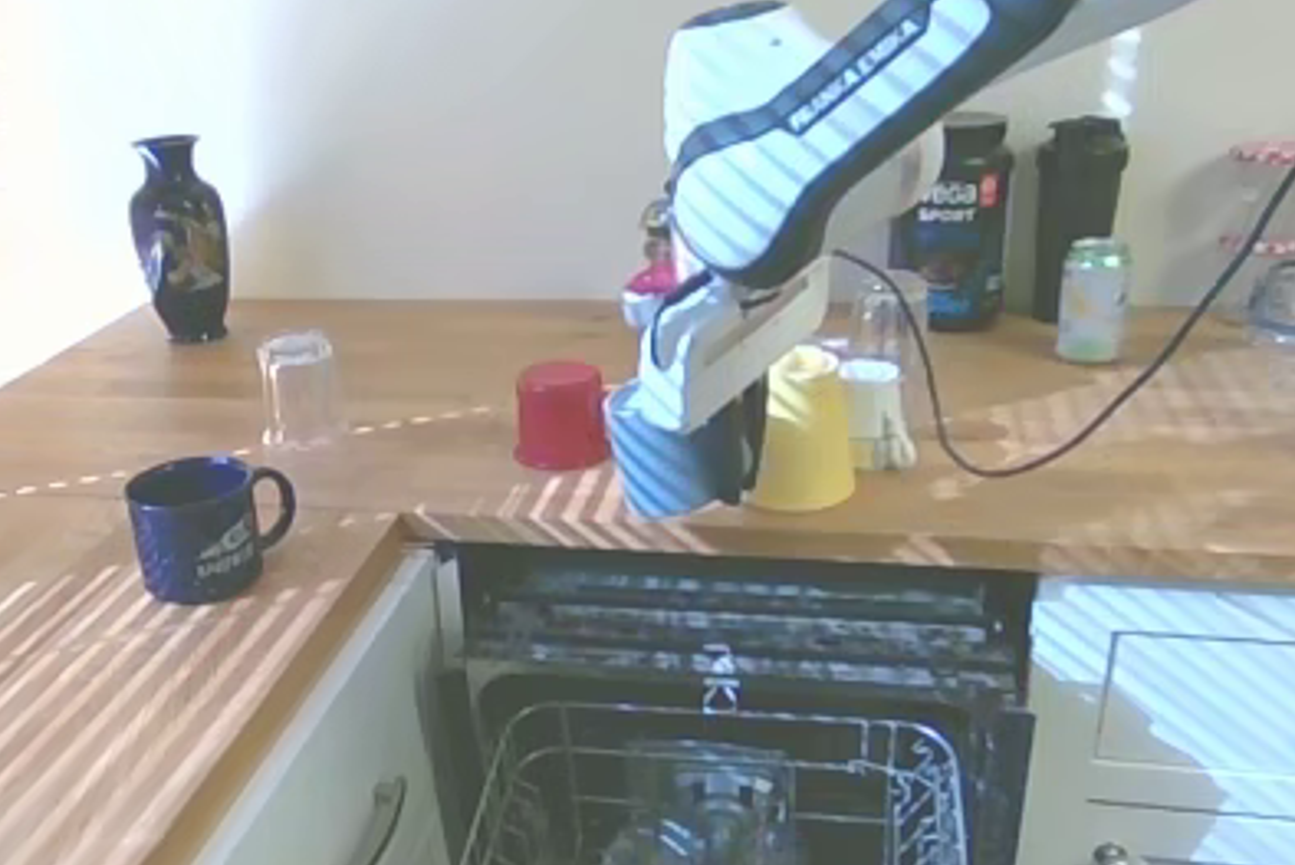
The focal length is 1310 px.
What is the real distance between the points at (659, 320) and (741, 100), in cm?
14.3
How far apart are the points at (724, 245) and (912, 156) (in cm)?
13.0
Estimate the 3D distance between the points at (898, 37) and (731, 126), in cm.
10.8
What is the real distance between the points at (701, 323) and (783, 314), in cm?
10.8
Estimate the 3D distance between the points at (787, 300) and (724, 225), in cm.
23.2
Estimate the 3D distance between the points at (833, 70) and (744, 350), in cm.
28.0
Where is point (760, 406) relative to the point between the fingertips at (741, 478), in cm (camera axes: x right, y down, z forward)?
0.8, -5.3, -3.1
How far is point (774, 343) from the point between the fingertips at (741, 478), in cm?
11.2
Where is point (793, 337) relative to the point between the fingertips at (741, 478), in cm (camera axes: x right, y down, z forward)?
3.1, -10.3, -3.7
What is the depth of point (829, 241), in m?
0.73
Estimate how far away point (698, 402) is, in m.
0.88
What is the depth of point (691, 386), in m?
0.86
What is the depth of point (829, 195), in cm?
67.9
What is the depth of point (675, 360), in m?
0.85
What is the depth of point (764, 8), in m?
0.79
